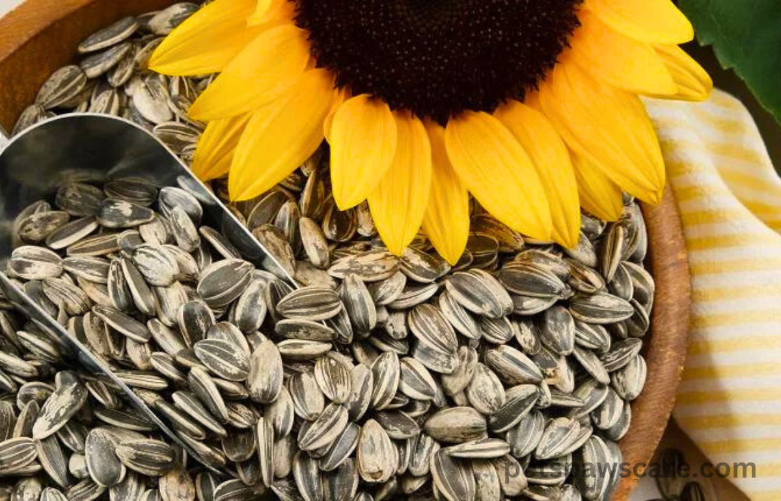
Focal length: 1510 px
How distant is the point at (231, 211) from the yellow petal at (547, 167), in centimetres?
6.9 centimetres
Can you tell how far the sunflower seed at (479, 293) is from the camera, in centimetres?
32.1 centimetres
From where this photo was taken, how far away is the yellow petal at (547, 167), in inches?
12.7 inches
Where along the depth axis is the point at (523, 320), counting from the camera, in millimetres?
329 millimetres
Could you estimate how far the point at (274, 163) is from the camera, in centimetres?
31.9 centimetres
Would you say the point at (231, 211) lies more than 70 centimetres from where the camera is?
no
